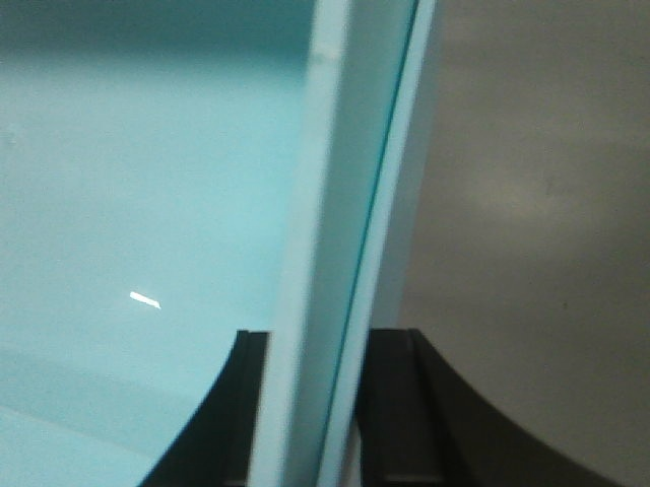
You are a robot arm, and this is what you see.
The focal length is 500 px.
What distance is there between the point at (55, 129) and the point at (70, 338)? Answer in m.
0.088 meters
At what distance from the camera does the point at (368, 205) appear? Answer in m.
0.112 meters
For this image, determine the depth of the point at (55, 129). Answer in m.
0.211 meters
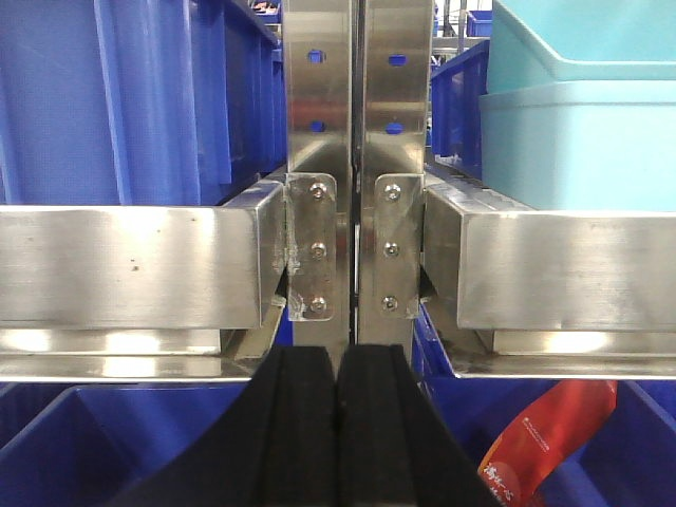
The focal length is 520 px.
What distance is there between the point at (416, 454) and the point at (33, 35)? Answer in m.
0.345 meters
At what distance from the camera does the point at (552, 446) appear? Answer in m.
0.844 meters
For this image, determine the depth of the point at (416, 454). Answer in m.
0.076 meters
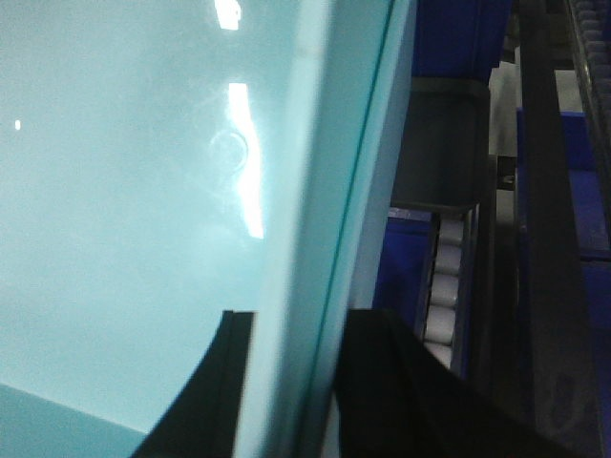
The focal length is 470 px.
What distance is there between the point at (121, 416) and the point at (465, 68)? Answer in m.
0.534 meters
At what distance from the camera does the point at (335, 135) appear? Answer in m.
0.086 meters
For this image, determine the depth of the point at (121, 416). Answer in m.
0.205 meters
